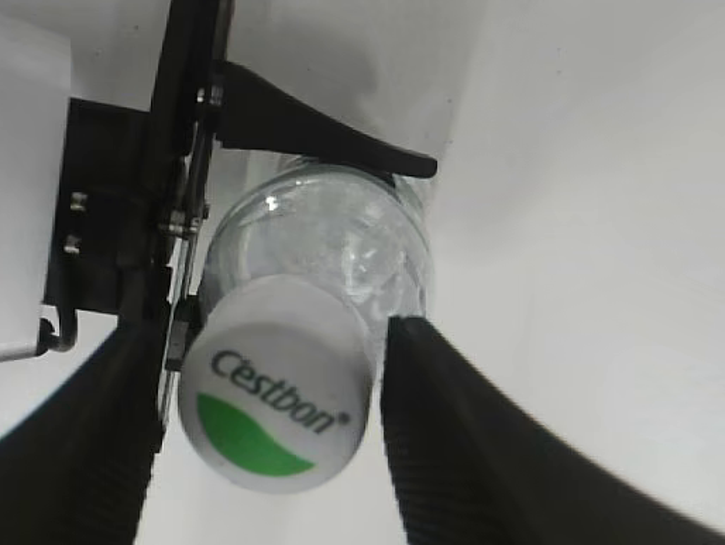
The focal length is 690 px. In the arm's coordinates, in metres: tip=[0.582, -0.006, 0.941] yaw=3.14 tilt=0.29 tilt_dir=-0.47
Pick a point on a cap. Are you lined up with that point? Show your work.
Cap: pixel (278, 370)
Spot straight below the gripper: (270, 370)
Error right in the image ≈ 0.004 m
Error up in the image ≈ 0.006 m
Image right, in the arm's axes = (cos(yaw), sin(yaw)) = (cos(3.14), sin(3.14)) = (-1.000, 0.002)
Image up, in the arm's axes = (-sin(yaw), cos(yaw)) = (-0.002, -1.000)
Move = error right · image right + error up · image up = 0.004 · (-1.000, 0.002) + 0.006 · (-0.002, -1.000) = (-0.004, -0.006) m
Goal = tip + move = (0.582, -0.006) + (-0.004, -0.006) = (0.578, -0.012) m
Length of the move = √((-0.004)² + (-0.006)²) = 0.007 m
Lined up (within 0.02 m)? 0.007 < 0.02, so yes
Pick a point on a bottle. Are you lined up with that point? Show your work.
Bottle: pixel (299, 407)
Spot straight below the gripper: (270, 370)
Error right in the image ≈ 0.007 m
Error up in the image ≈ 0.001 m
Image right, in the arm's axes = (cos(yaw), sin(yaw)) = (cos(3.14), sin(3.14)) = (-1.000, 0.002)
Image up, in the arm's axes = (-sin(yaw), cos(yaw)) = (-0.002, -1.000)
Move = error right · image right + error up · image up = 0.007 · (-1.000, 0.002) + 0.001 · (-0.002, -1.000) = (-0.007, -0.001) m
Goal = tip + move = (0.582, -0.006) + (-0.007, -0.001) = (0.575, -0.007) m
Length of the move = √((-0.007)² + (-0.001)²) = 0.007 m
Lined up (within 0.02 m)? 0.007 < 0.02, so yes
